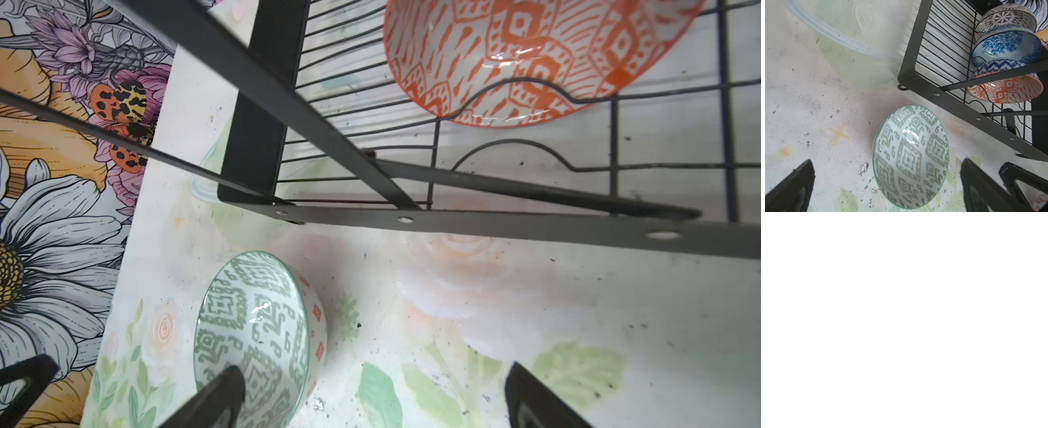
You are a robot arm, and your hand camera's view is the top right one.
How far across, left or right, is the grey-green bowl at (x=911, y=155) from the jaws? -> right: 39 millimetres
gripper pushed 45 millimetres where it points... still short of the grey-green bowl at (x=911, y=155)? Return a boolean. -> true
